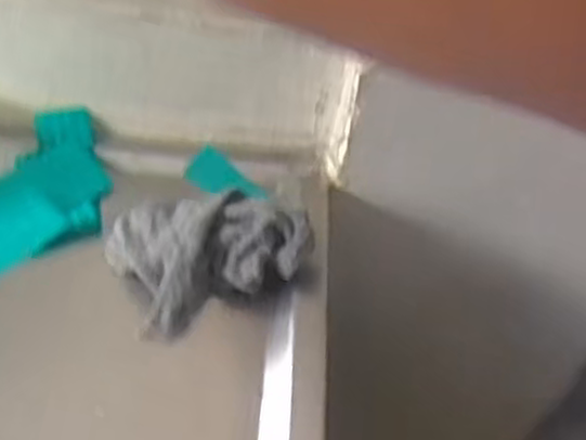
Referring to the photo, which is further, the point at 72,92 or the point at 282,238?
the point at 72,92

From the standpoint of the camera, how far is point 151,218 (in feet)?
1.858

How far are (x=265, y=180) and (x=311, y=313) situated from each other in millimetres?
136

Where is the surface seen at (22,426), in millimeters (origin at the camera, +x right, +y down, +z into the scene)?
(-153, 116, 484)

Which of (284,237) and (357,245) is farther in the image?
(357,245)

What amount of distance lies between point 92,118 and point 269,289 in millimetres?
193

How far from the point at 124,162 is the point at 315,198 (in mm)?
148

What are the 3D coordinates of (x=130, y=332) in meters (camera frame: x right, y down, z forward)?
(-0.101, 0.070, 0.532)

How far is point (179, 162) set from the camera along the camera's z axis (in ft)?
2.120

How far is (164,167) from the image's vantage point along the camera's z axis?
2.115ft

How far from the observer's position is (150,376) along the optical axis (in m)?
0.511

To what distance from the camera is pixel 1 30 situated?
0.578 m

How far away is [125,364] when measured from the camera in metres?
0.517

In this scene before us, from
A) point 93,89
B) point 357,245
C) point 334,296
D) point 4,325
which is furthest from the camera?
point 334,296

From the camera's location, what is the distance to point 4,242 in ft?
1.841

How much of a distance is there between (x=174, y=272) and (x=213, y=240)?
0.108ft

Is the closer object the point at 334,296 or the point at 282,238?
the point at 282,238

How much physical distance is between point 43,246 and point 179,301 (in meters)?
0.104

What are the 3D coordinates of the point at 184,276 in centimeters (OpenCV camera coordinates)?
(-6.7, 3.5, 53.3)

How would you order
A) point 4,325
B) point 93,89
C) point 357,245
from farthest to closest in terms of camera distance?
point 357,245, point 93,89, point 4,325

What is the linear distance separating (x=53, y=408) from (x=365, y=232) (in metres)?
0.283

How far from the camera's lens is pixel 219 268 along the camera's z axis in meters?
0.560

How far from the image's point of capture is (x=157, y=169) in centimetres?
64.2
